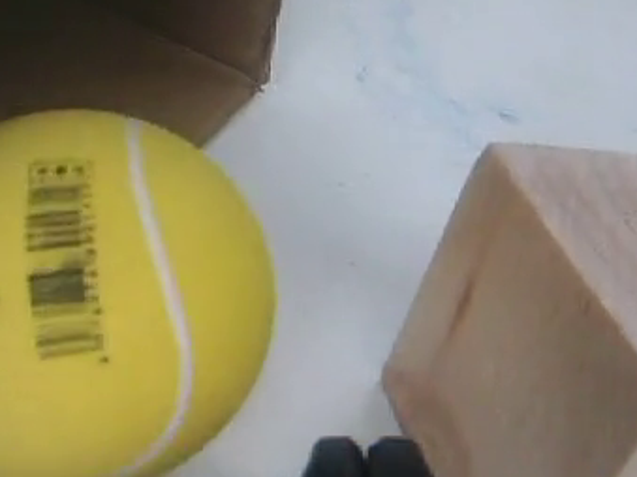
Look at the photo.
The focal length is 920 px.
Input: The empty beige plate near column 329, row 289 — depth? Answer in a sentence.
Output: There isn't an empty beige plate in this view.
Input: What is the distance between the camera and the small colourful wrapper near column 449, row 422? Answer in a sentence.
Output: This photo doesn't show any small colourful wrapper.
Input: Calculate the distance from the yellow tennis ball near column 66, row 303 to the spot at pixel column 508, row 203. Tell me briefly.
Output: Estimated: 75mm.
